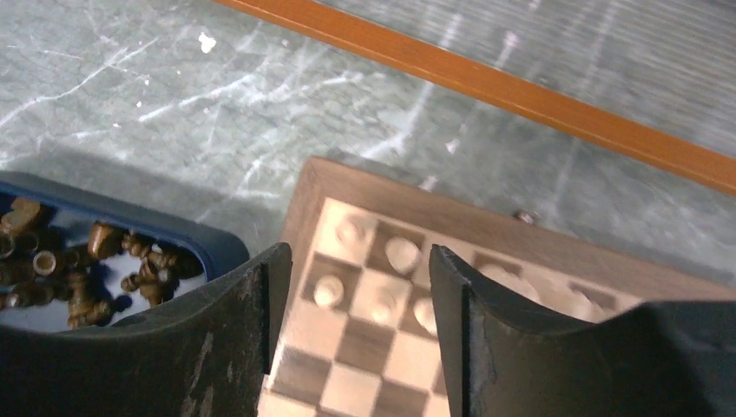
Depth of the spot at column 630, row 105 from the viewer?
about 255 millimetres
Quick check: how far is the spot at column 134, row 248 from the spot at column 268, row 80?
about 138 millimetres
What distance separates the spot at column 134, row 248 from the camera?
about 232 millimetres
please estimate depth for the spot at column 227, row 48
about 256 millimetres
